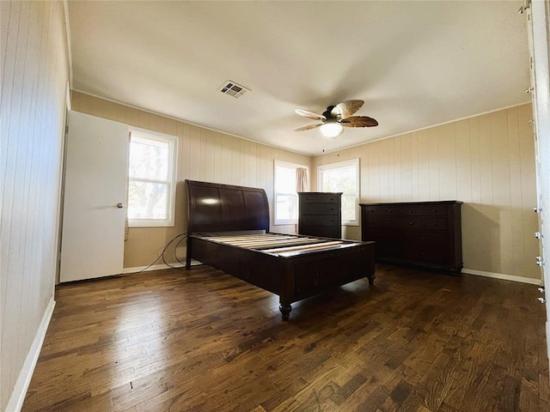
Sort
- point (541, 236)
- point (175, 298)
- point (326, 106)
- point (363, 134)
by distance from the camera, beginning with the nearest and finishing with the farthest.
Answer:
point (541, 236), point (175, 298), point (326, 106), point (363, 134)

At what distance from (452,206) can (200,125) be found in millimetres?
4253

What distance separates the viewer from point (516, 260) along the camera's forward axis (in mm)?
3039

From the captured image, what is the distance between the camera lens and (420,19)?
5.85ft

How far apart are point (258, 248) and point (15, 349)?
173 centimetres

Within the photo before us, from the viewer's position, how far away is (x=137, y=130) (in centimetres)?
338

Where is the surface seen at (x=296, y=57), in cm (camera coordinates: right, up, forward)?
(22, 149, 222)

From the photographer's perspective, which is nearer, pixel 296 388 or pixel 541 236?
pixel 541 236

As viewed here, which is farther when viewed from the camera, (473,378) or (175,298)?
(175,298)

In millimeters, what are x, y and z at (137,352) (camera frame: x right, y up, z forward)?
(-868, -922, 1398)

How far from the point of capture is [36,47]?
1058 millimetres

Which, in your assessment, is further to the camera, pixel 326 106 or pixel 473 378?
pixel 326 106

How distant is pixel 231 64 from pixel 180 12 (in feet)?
2.12

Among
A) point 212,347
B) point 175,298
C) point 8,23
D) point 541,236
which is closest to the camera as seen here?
point 8,23

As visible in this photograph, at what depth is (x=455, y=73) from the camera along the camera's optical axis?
2.42 m

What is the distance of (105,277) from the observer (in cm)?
290

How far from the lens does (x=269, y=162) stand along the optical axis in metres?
4.99

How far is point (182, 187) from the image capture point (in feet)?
12.4

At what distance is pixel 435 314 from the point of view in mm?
1956

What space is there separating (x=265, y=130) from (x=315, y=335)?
3.49 metres

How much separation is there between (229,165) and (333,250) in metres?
2.83

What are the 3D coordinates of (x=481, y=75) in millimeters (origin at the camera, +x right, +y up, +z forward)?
(2270, 1439, 2441)

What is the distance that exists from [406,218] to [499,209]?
3.81 feet
